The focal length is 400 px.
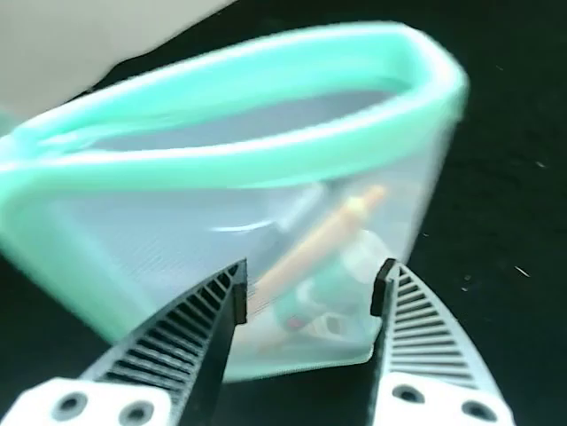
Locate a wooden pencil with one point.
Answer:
(322, 240)

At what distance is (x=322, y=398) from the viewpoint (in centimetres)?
26.6

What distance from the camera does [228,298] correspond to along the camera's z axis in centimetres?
11.7

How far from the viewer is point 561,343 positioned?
241 millimetres

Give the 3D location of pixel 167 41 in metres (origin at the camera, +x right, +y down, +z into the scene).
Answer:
(-0.143, -0.211, 0.497)

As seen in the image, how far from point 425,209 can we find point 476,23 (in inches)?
7.50

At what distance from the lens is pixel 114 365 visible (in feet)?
0.284

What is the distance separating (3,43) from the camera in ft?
1.534

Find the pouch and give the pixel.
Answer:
[177,222]

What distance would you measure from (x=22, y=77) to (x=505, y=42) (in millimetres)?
545

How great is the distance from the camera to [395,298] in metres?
0.109

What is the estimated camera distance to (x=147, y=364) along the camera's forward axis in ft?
0.288

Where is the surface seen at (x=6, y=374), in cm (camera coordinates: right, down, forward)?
(-25.5, 14.8, 36.6)

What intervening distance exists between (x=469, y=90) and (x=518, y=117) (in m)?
0.045

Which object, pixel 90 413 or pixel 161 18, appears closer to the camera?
pixel 90 413

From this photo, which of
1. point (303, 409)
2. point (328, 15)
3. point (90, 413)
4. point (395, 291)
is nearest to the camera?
point (90, 413)

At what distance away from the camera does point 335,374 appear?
269 millimetres

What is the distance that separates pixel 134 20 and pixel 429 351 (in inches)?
21.07

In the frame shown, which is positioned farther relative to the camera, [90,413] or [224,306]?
[224,306]
